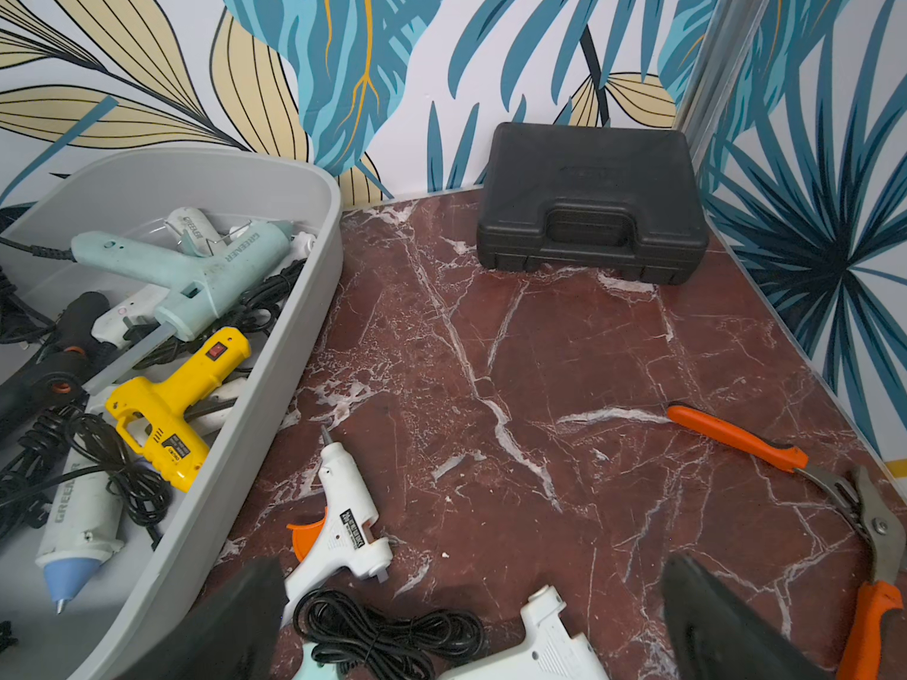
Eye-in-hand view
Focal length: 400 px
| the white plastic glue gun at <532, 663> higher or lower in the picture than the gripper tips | lower |
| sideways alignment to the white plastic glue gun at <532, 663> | right by 0.040 metres |
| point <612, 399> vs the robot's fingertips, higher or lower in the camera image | higher |
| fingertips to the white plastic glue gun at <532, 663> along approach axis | 0.086 metres |
